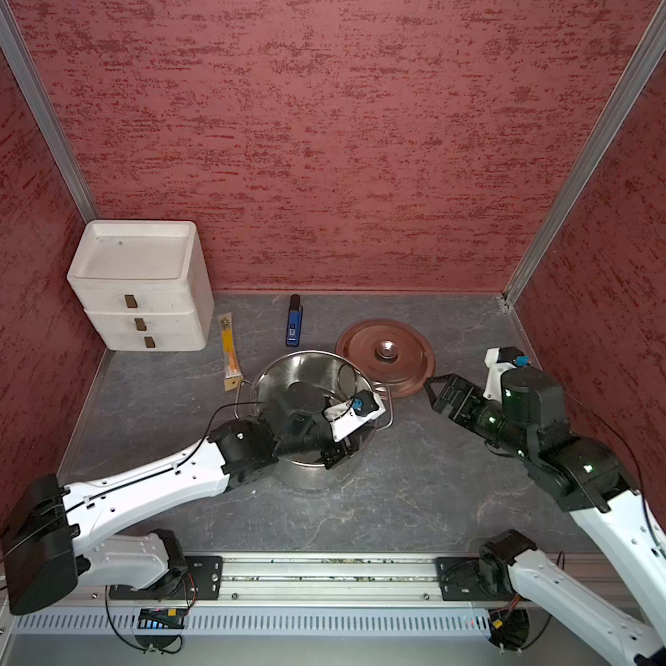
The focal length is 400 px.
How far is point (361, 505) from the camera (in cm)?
84.2
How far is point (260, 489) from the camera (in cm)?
86.3
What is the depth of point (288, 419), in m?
0.54
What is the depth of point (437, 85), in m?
0.81
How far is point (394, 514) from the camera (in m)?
0.83
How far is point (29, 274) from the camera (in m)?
0.83
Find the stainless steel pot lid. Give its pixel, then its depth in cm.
(396, 353), 106.8 cm
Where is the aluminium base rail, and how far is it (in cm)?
(250, 580), 76.5 cm
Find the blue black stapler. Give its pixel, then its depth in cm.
(296, 309), 113.3 cm
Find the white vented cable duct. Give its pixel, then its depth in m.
(104, 620), 0.710 m
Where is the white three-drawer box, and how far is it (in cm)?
(141, 284), 91.4 cm
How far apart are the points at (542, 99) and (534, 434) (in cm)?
73.5
